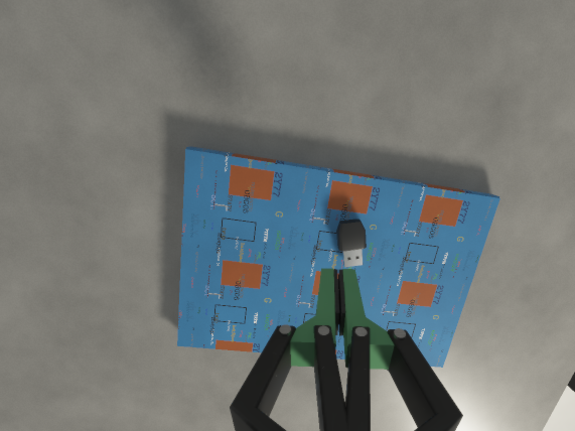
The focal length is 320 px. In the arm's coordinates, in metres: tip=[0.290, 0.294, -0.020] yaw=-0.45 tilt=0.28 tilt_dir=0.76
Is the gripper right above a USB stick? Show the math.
USB stick: pixel (351, 241)
Going straight down, the gripper lands at: (327, 249)
Offset right in the image ≈ 0.014 m
Offset up in the image ≈ 0.009 m
Image right, in the arm's axes = (cos(yaw), sin(yaw)) = (cos(-0.45), sin(-0.45)) = (0.900, -0.435)
Image up, in the arm's axes = (-sin(yaw), cos(yaw)) = (0.435, 0.900)
Move = offset right × image right + offset up × image up = 0.014 × (0.900, -0.435) + 0.009 × (0.435, 0.900) = (0.017, 0.002) m
Target = tip + move = (0.290, 0.294) + (0.017, 0.002) = (0.307, 0.296) m
Length of the move = √(0.017² + 0.002²) = 0.017 m
Lined up (within 0.02 m)? 0.017 < 0.02, so yes
